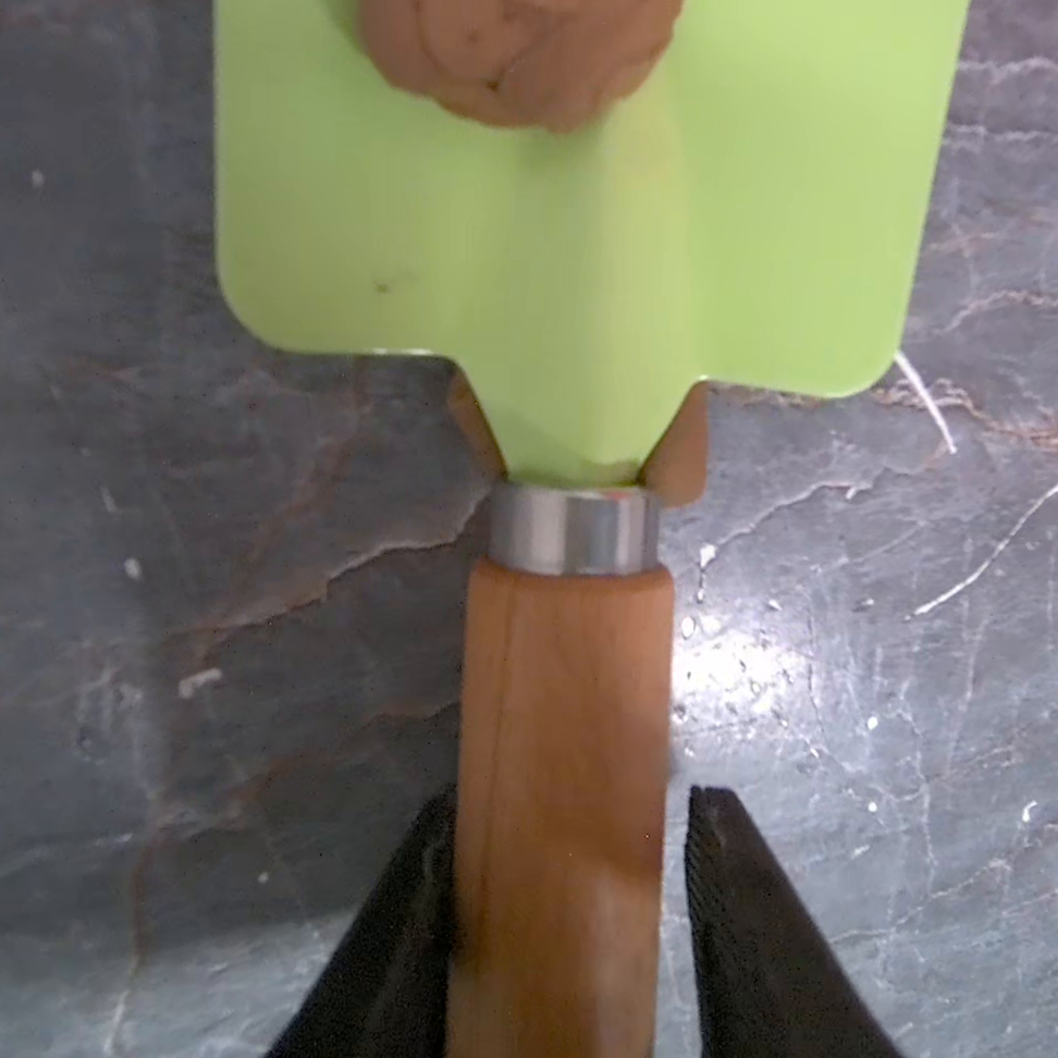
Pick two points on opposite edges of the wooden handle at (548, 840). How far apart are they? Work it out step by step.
Physical size ≈ 2.1 cm
Endpoints: (457, 836), (662, 845)
Size in the image = √((662 − 457)² + (845 − 836)²) = 205 px
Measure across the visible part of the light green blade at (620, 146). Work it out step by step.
Physical size ≈ 7.4 cm
Endpoints: (217, 146), (937, 146)
Size in the image = 937 − 217 = 720 px
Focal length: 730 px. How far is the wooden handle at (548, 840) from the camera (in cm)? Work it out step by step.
Depth = focal length × physical size ÷ size in the image = 730 × 2.1 ÷ 205 = 7.5 cm
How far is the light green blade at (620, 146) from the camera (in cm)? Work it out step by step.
Depth = focal length × physical size ÷ size in the image = 730 × 7.4 ÷ 720 = 7.5 cm
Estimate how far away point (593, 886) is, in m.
0.070
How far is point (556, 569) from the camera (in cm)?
7.1
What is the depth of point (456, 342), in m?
0.076
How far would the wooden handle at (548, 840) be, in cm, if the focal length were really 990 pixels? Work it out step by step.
Depth = focal length × physical size ÷ size in the image = 990 × 2.1 ÷ 205 = 10.1 cm
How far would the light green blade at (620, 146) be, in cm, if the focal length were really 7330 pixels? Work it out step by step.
Depth = focal length × physical size ÷ size in the image = 7330 × 7.4 ÷ 720 = 75.3 cm
